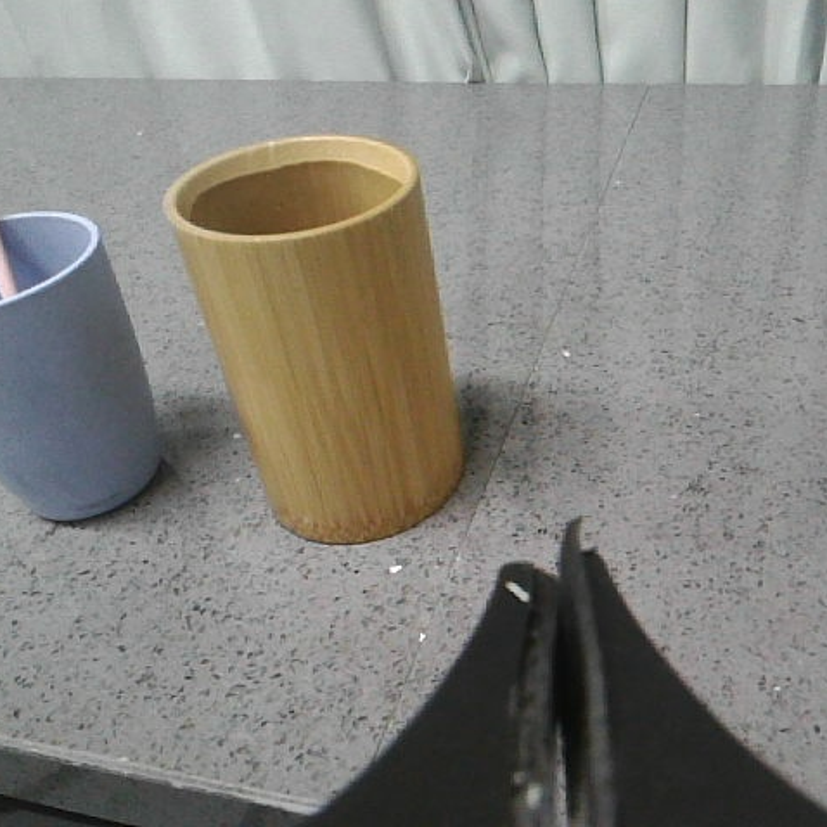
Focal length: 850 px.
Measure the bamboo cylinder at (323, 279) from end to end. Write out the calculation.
Actual size ≈ 15.0 cm
Endpoints: (274, 142), (411, 525)
Size in the image = √((411 − 274)² + (525 − 142)²) = 407 px
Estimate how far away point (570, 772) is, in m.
0.097
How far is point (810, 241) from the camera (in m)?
0.490
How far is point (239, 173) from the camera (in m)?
0.307
